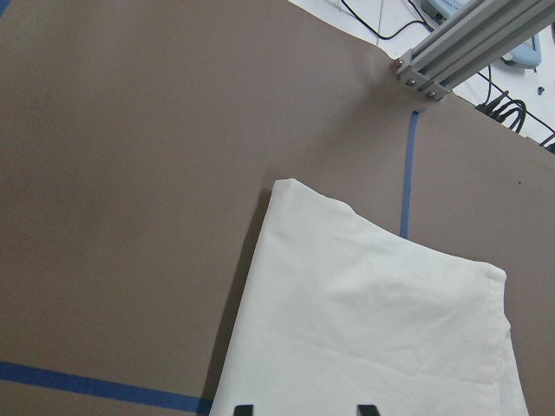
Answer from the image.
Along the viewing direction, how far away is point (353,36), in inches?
18.2
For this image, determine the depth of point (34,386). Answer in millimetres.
245
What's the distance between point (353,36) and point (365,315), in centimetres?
31.0
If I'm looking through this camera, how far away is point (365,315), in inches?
14.3
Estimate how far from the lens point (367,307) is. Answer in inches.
14.4
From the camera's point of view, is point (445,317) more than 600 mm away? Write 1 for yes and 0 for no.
0
